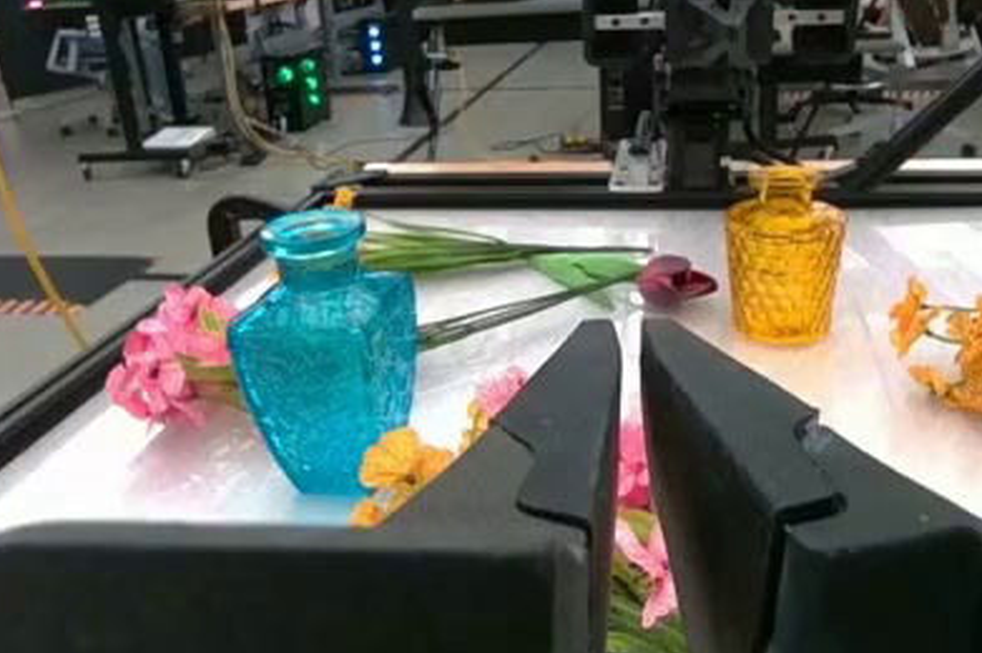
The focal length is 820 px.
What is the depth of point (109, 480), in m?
0.405
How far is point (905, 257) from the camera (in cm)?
62.3
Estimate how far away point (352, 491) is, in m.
0.380
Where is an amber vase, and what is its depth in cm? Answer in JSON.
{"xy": [784, 229], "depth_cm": 47.9}
